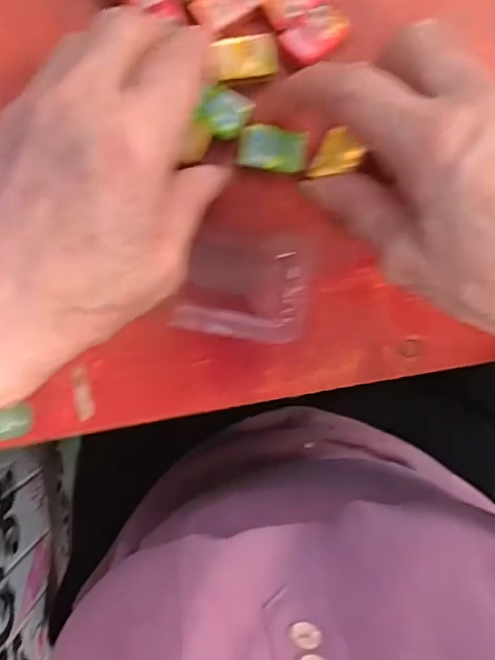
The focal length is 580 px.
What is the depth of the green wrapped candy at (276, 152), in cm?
25.0
